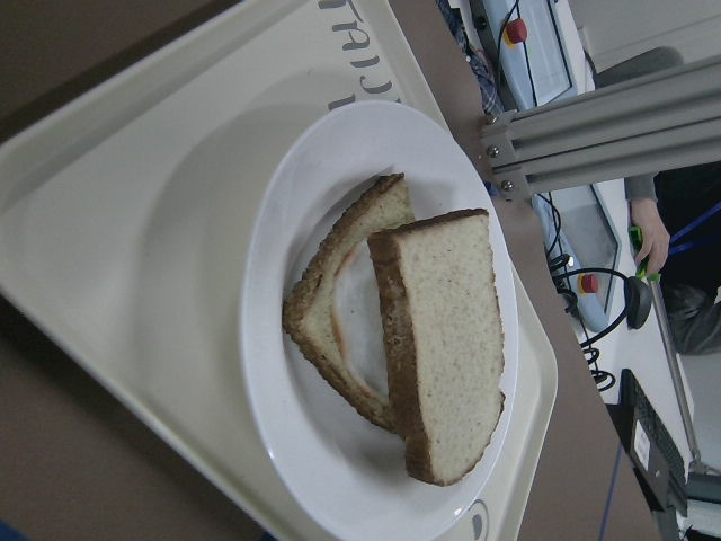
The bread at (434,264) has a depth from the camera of 26 centimetres.
